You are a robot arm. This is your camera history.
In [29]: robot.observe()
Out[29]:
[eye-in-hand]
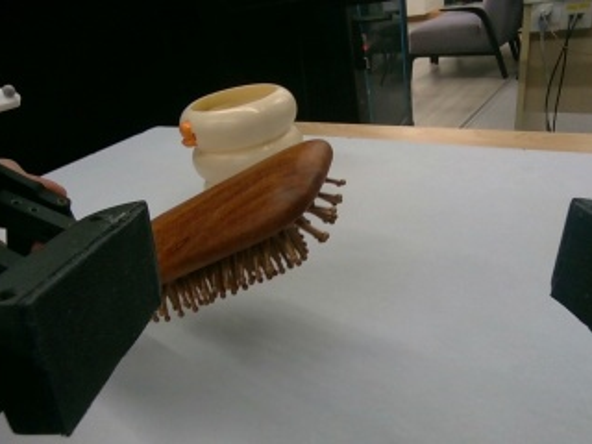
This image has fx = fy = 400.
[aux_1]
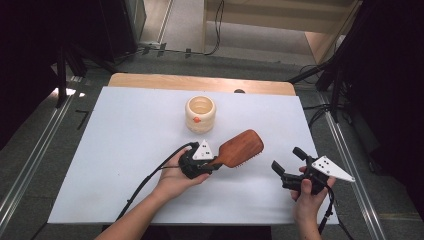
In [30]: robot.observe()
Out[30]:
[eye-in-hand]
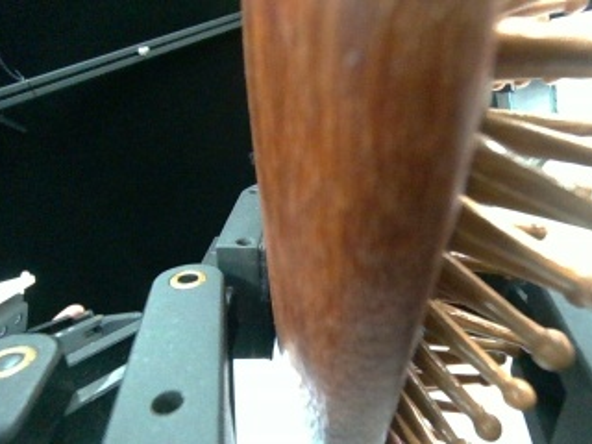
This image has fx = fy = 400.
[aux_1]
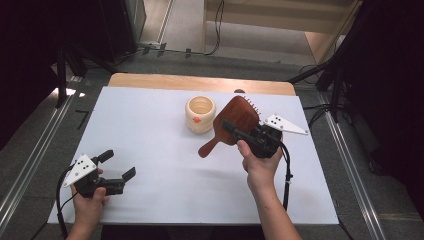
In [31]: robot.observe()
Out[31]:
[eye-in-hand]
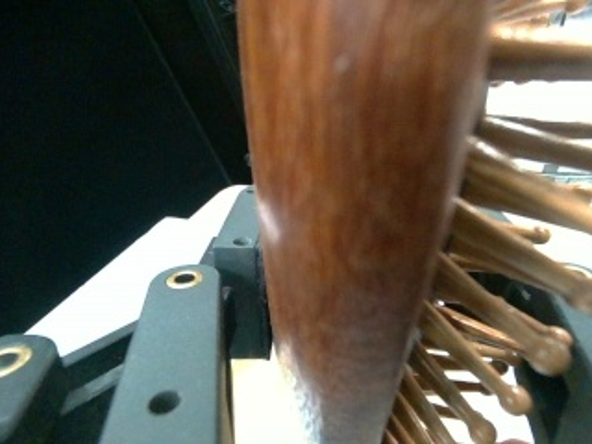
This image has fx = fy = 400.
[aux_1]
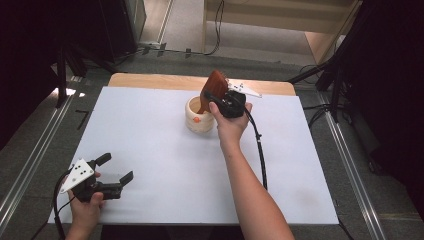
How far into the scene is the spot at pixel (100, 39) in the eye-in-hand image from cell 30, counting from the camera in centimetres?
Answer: 101
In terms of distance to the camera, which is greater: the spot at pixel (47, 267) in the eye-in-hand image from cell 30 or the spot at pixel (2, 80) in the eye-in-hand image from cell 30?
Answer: spot at pixel (47, 267) in the eye-in-hand image from cell 30
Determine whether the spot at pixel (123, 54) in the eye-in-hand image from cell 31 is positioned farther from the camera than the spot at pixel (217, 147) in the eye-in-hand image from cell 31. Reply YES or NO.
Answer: NO
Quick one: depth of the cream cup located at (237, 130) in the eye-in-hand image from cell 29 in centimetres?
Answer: 32
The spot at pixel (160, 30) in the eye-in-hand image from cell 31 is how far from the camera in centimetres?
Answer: 113
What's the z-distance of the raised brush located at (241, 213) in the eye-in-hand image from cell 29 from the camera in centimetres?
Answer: 18
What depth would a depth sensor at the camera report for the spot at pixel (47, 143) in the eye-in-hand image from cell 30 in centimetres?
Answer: 103
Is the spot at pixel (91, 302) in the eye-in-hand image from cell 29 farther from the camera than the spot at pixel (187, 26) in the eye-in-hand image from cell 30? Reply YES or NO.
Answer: NO
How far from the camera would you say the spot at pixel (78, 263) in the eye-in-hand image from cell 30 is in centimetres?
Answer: 114
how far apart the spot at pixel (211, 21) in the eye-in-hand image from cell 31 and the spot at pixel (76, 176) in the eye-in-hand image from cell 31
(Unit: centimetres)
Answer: 57
